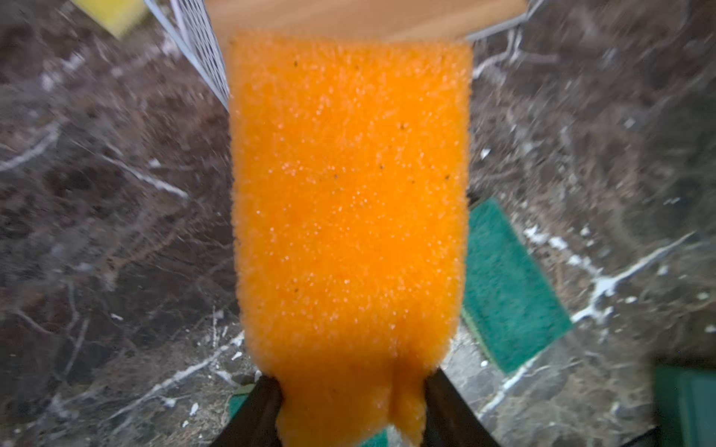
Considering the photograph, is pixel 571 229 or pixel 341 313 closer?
pixel 341 313

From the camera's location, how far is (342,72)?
0.069 metres

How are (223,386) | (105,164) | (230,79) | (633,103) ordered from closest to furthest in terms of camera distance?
(230,79)
(223,386)
(105,164)
(633,103)

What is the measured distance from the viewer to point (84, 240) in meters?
0.217

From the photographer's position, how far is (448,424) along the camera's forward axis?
2.51 inches

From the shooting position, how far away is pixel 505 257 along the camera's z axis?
8.08 inches

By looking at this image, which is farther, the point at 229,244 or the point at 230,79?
the point at 229,244

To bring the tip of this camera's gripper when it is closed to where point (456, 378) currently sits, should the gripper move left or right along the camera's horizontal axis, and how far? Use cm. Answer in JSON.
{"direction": "right", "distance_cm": 8.8}

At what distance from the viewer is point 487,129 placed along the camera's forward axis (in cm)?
24.1

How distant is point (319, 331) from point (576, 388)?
265mm

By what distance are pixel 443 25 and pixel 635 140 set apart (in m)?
0.215

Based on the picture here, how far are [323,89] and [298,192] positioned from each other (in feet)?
0.090

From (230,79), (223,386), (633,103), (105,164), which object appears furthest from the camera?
(633,103)

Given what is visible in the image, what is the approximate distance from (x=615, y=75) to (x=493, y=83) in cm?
12.7

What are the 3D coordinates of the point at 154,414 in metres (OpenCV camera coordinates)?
(-0.157, 0.149, 0.201)

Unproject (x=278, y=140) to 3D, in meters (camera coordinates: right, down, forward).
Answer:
(-0.021, -0.020, 0.070)

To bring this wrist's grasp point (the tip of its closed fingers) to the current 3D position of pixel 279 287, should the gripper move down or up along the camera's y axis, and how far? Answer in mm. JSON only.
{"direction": "up", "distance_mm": 31}

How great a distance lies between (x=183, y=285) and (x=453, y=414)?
0.226 meters

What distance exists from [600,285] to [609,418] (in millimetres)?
102

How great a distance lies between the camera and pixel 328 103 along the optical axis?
2.75 inches

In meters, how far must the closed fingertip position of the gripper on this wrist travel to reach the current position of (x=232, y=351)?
0.160

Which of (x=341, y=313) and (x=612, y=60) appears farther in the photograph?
(x=612, y=60)

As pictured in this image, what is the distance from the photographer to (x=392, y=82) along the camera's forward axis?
0.070 meters

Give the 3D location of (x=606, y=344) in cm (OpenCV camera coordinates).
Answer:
(22.2, 10.5, 21.8)

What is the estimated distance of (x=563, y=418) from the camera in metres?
0.209

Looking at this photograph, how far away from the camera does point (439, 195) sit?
7.4 cm

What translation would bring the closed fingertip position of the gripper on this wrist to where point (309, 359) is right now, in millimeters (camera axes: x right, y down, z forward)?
(-13, -10, -19)
